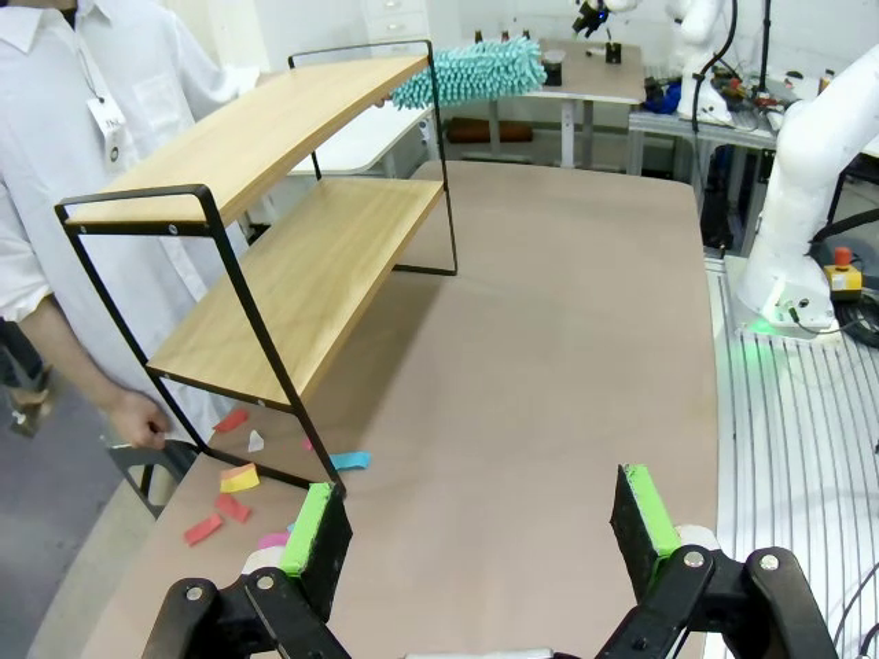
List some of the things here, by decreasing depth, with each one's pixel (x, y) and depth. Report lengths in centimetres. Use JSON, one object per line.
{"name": "red paper piece", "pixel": [238, 416], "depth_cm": 61.3}
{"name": "blue paper piece", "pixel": [352, 460], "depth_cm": 54.2}
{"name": "yellow paper piece", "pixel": [246, 479], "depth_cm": 53.5}
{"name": "red paper piece", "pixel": [225, 503], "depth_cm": 51.7}
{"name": "white name badge", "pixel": [106, 113], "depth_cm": 50.8}
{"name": "red paper piece", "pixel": [203, 529], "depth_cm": 49.0}
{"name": "pink paper piece", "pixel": [276, 538], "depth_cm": 47.6}
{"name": "wooden two-tier shelf", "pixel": [268, 332], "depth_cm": 35.1}

